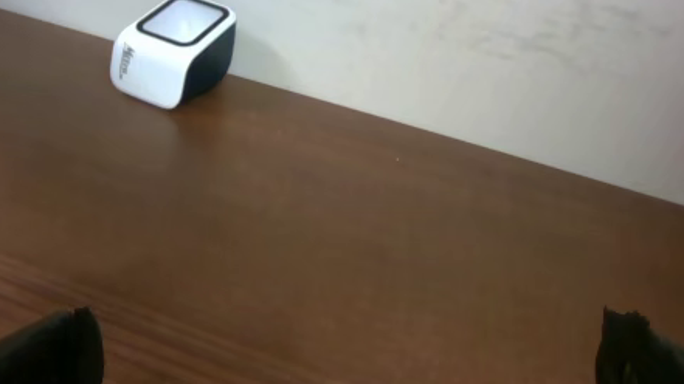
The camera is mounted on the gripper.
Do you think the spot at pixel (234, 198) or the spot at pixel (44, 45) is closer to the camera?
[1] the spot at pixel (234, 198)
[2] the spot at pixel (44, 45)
[1]
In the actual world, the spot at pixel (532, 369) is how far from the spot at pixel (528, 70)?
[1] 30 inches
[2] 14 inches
[2]
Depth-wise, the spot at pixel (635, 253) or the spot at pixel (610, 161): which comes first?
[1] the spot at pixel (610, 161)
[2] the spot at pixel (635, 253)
[2]
